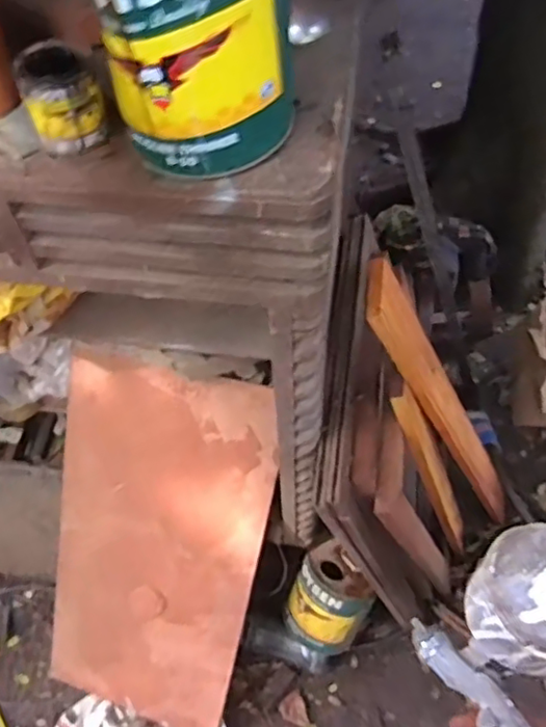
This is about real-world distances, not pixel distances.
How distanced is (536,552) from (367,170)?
1.991m

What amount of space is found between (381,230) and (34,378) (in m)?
0.844

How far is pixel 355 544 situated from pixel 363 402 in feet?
0.748

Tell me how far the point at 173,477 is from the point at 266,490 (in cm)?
17.7

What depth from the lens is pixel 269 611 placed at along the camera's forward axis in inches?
56.38

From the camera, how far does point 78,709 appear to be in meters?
1.407

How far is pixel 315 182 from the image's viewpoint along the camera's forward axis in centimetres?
56.0

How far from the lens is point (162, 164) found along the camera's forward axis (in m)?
0.555

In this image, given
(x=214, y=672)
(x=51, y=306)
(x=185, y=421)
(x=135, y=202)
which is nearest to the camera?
(x=135, y=202)

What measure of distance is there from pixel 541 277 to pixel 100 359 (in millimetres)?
1376

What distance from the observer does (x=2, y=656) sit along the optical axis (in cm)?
146.7

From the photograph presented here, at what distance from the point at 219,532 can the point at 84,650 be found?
1.507ft

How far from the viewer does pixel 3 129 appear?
0.617 meters

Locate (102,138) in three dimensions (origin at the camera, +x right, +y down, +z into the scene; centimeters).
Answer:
(-16.5, -21.8, 59.7)

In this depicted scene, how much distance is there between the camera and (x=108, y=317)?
3.086 feet

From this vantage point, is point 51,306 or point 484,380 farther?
point 484,380

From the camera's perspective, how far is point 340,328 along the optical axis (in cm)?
101.8

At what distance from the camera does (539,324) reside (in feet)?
4.847

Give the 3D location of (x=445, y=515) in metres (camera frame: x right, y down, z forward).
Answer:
(0.358, 0.317, 1.375)

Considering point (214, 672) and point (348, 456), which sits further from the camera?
point (214, 672)

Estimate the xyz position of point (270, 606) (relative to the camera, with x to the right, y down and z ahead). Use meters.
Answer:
(-0.007, 0.539, 1.435)

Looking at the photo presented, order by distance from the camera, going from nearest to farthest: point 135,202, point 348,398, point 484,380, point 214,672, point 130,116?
point 130,116, point 135,202, point 348,398, point 214,672, point 484,380

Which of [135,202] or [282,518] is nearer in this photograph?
[135,202]
